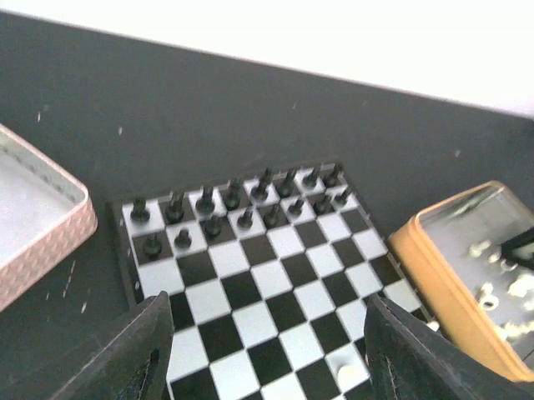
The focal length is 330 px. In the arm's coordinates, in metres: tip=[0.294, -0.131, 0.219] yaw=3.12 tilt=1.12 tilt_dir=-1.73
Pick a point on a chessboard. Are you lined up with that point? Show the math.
Chessboard: at (269, 260)
Where the gripper would land, going straight down: (198, 395)
Offset right in the picture ~ 0.052 m
Offset up in the picture ~ 0.118 m
Picture right, in the arm's axes = (cos(yaw), sin(yaw)) = (cos(3.12), sin(3.12)) = (-1.000, 0.022)
Picture up, in the arm's axes = (-sin(yaw), cos(yaw)) = (-0.022, -1.000)
Move = offset right * picture right + offset up * picture up = 0.052 * (-1.000, 0.022) + 0.118 * (-0.022, -1.000) = (-0.055, -0.117) m
New position = tip + move = (0.294, -0.131) + (-0.055, -0.117) = (0.239, -0.248) m
Distance to move = sqrt((-0.055)**2 + (-0.117)**2) = 0.129 m
Lined up (within 0.02 m)? 0.129 >= 0.02, so no
